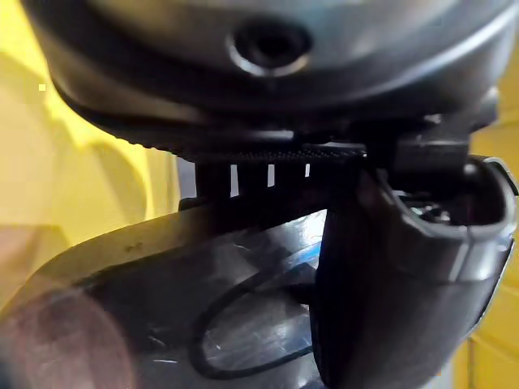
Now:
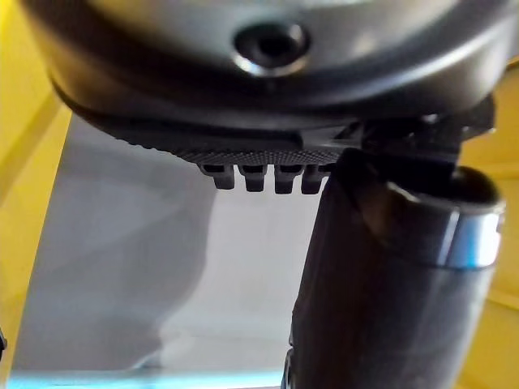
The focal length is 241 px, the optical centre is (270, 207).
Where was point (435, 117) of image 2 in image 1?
on the gripper
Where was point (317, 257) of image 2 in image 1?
on the gripper
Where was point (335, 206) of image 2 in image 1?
on the gripper
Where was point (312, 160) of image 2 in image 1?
on the gripper
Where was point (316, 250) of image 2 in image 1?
on the gripper
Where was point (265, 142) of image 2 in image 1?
on the gripper
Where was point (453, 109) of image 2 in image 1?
on the gripper
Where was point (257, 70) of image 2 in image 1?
moved
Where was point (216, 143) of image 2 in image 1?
on the gripper
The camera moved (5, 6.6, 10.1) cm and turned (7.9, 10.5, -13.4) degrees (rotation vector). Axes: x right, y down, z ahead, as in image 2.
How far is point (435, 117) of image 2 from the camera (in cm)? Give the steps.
Same point in image 1: it moves with the camera, so can't triangulate
Depth: about 5.4 cm
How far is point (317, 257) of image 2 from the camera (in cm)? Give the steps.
Same point in image 1: it moves with the camera, so can't triangulate
Depth: about 7.0 cm
